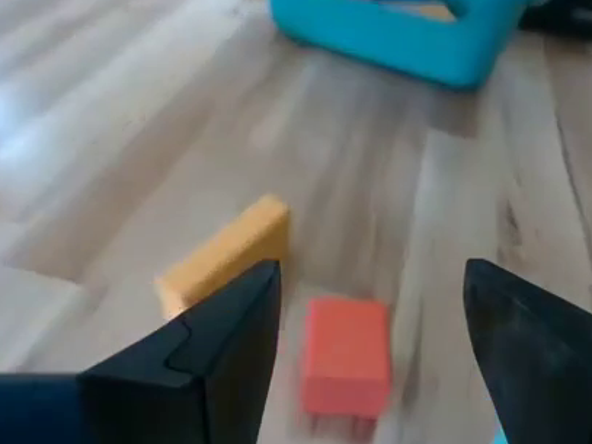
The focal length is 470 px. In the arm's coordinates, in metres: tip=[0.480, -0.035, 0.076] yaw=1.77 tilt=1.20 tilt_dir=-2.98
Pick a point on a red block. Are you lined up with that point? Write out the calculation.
Red block: at (346, 358)
Going straight down, the gripper lands at: (342, 420)
Error right in the image: about -0.001 m
Error up in the image: about 0.011 m
Image right, in the arm's axes = (cos(yaw), sin(yaw)) = (cos(1.77), sin(1.77)) = (-0.198, 0.980)
Image up, in the arm's axes = (-sin(yaw), cos(yaw)) = (-0.980, -0.198)
Move = error right * image right + error up * image up = -0.001 * (-0.198, 0.980) + 0.011 * (-0.980, -0.198) = (-0.011, -0.003) m
Target = tip + move = (0.480, -0.035) + (-0.011, -0.003) = (0.469, -0.038) m
Length of the move = sqrt((-0.011)^2 + (-0.003)^2) = 0.011 m
Lined up (within 0.02 m)? 0.011 < 0.02, so yes
